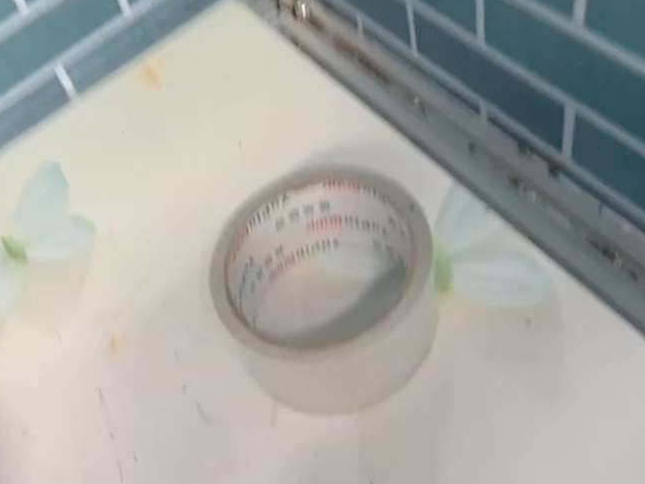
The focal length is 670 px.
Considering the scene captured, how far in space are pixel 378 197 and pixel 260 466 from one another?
4.68 inches

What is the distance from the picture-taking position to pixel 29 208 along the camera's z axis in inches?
15.64

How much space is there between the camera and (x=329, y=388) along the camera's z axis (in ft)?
0.921

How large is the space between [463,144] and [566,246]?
0.085 metres

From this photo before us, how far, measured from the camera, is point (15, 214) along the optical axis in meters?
0.396

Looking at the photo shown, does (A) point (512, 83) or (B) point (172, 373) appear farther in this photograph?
(A) point (512, 83)

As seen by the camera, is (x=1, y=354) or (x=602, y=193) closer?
(x=1, y=354)

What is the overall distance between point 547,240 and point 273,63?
191mm

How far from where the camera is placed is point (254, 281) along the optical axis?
1.025 ft

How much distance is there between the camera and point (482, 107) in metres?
0.427

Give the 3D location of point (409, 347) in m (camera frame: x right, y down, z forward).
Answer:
(0.033, 0.040, 0.281)

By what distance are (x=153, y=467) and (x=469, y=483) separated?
13.3 centimetres

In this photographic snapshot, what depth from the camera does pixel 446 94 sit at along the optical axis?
0.445 meters

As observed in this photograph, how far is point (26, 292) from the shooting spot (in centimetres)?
36.0

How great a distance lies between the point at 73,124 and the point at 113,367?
182 mm

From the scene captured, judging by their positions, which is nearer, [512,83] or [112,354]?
[112,354]

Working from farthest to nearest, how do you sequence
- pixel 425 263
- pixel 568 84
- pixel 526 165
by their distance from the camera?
pixel 526 165 > pixel 568 84 > pixel 425 263

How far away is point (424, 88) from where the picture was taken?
1.368 ft

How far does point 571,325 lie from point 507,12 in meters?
0.154

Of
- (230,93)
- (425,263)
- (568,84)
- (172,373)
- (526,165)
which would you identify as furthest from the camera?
(230,93)

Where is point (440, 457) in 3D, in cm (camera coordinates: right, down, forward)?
(4.5, 8.1, 27.9)

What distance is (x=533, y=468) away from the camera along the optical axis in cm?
27.3

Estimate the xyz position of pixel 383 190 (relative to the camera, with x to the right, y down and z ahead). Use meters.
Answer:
(0.023, -0.019, 0.298)
